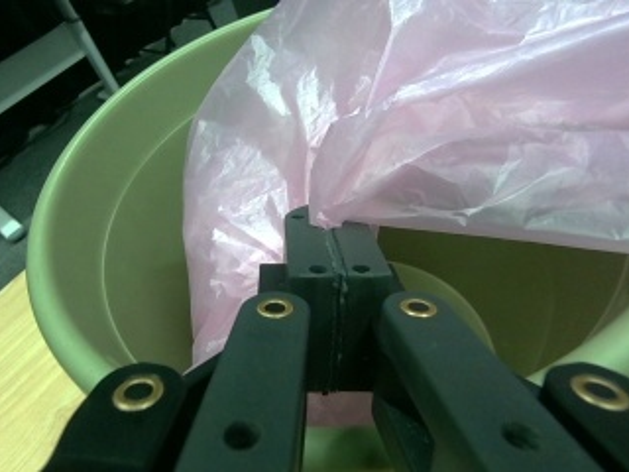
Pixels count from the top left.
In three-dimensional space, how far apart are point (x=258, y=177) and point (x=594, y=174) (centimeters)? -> 9.4 cm.
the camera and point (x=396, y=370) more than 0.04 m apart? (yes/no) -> Yes.
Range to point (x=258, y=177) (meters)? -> 0.145 m.
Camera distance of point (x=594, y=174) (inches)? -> 4.0 in.
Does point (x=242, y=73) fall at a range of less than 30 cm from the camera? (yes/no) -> Yes.
